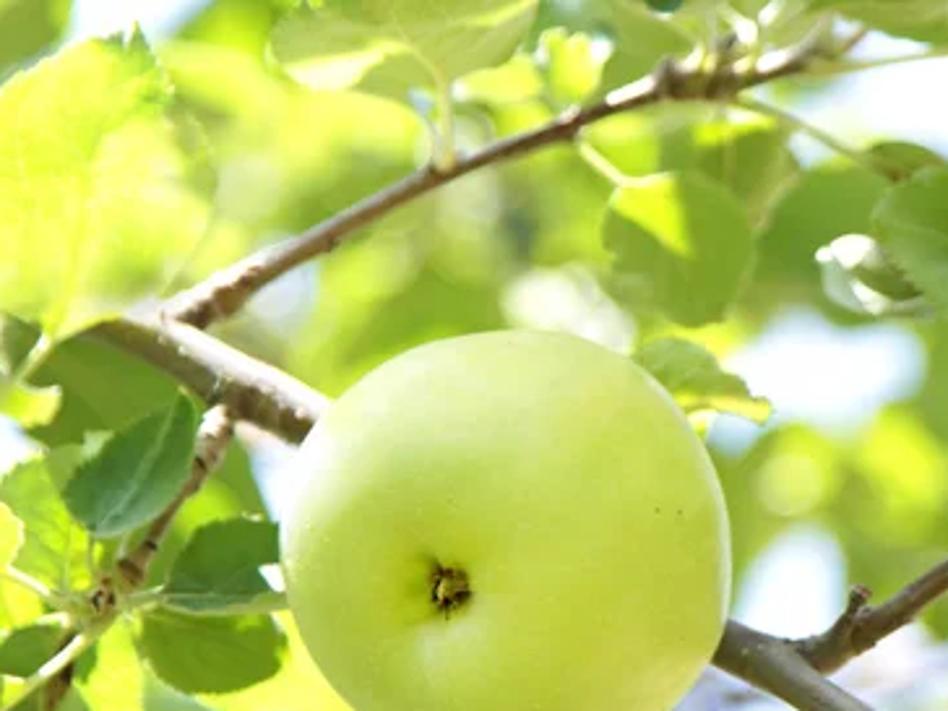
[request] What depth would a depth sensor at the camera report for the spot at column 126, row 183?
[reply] Approximately 18.2 inches
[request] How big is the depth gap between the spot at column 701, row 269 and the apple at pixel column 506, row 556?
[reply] Approximately 6.2 inches
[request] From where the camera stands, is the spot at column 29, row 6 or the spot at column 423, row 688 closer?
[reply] The spot at column 423, row 688
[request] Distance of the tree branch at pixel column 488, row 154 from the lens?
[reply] Approximately 21.1 inches
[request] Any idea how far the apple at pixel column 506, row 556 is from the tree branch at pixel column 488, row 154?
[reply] Approximately 5.0 inches
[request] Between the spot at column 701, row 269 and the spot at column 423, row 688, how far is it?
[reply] Approximately 6.9 inches
